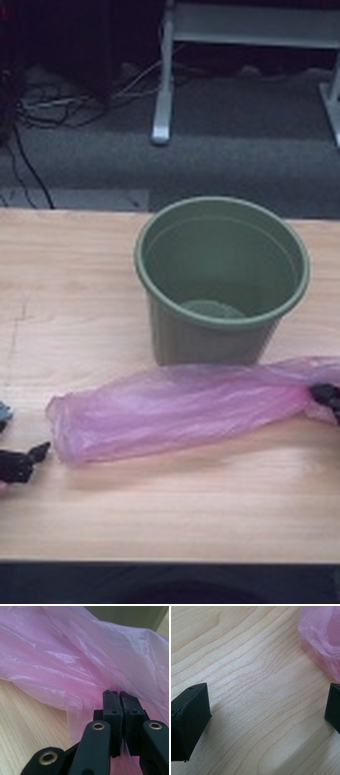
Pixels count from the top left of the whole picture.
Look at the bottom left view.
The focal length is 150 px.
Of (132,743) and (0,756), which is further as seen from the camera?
(0,756)

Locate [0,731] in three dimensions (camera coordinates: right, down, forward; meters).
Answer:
(-0.071, 0.035, 0.141)

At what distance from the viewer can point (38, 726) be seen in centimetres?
14.6

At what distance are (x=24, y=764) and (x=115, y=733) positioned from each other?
86 mm

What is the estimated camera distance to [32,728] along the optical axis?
0.471ft

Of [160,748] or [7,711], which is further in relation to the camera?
[7,711]

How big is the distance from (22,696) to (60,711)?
1.68 inches

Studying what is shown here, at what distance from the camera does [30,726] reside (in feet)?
0.477

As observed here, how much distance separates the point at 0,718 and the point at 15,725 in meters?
0.016

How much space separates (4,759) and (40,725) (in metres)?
0.036

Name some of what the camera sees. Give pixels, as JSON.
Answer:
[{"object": "pink film", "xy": [132, 659]}]

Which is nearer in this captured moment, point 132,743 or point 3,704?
point 132,743

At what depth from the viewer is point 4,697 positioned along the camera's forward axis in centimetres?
16.3

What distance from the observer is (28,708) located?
0.513 feet

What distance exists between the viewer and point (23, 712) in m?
0.153

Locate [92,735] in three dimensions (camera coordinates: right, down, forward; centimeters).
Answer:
(0.4, 1.8, 6.3)

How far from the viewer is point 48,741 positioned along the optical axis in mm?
137

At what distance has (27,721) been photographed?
14.8 centimetres
